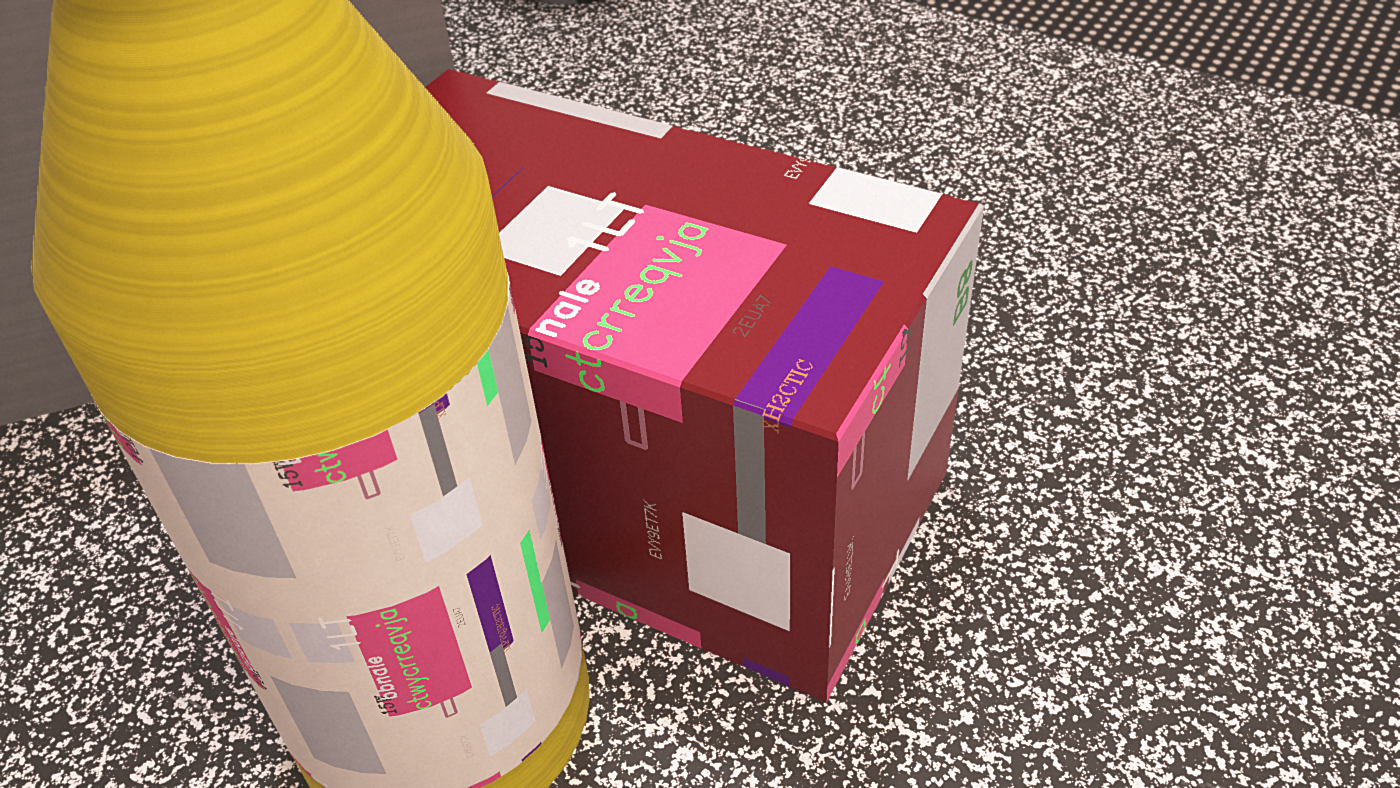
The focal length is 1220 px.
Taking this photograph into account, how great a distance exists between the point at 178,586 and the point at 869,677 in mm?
156

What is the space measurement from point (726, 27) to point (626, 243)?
245 millimetres

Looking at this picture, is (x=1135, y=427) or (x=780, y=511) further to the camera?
(x=1135, y=427)

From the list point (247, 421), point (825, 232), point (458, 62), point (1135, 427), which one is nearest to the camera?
point (247, 421)

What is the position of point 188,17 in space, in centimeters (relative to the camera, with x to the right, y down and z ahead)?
(-5.5, -4.0, 13.1)

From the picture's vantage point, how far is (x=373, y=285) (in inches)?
5.76

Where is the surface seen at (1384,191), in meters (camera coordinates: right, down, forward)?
(0.202, -0.060, 0.359)

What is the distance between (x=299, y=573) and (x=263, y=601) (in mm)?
11

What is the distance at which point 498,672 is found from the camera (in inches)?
8.03

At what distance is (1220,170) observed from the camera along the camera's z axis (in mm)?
371

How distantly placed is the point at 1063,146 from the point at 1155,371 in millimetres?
103

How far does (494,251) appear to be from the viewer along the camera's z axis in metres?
0.168

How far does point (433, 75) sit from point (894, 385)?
0.146 meters

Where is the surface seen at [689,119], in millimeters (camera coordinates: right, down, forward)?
(-3, -91, 406)

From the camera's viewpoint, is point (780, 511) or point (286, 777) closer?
point (780, 511)

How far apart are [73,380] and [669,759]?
0.188 meters

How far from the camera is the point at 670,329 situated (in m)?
0.212

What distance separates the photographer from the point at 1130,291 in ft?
1.092

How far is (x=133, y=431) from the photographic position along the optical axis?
157 mm

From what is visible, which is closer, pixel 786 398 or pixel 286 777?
pixel 786 398

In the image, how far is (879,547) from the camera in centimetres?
24.5

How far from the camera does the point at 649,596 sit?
253mm

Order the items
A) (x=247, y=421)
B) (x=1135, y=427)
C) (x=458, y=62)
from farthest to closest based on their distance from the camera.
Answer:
(x=458, y=62) → (x=1135, y=427) → (x=247, y=421)
